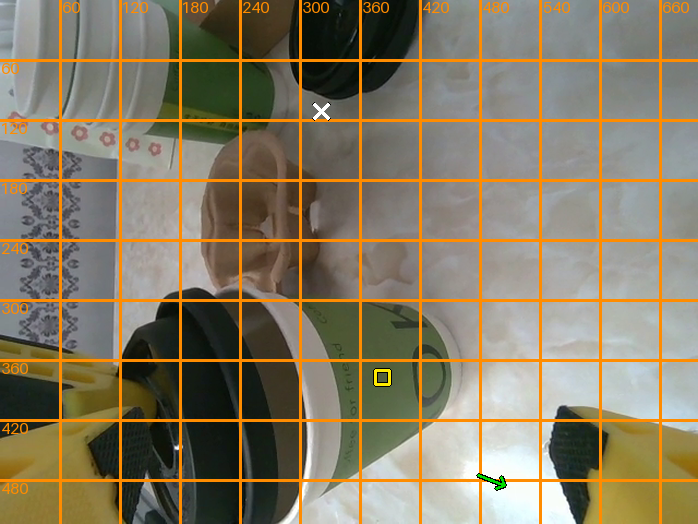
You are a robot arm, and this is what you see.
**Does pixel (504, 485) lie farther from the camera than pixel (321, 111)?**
nope

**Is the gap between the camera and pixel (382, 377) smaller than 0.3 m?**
yep

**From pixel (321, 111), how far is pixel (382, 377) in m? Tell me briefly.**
The 3D distance between pixel (321, 111) and pixel (382, 377) comes to 0.202 m.

